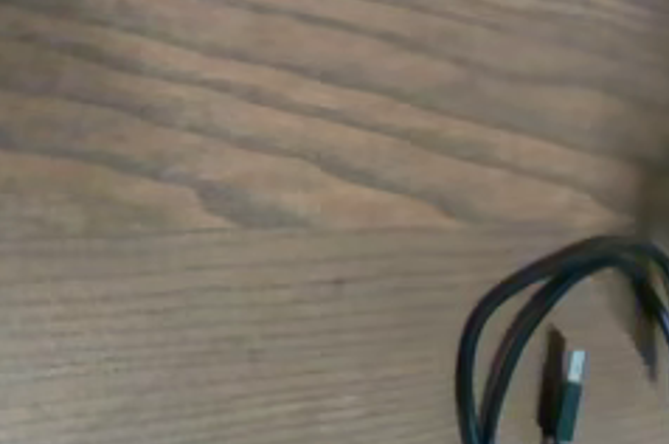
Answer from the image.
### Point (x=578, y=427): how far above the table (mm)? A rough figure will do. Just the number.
0

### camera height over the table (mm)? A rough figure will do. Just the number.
213

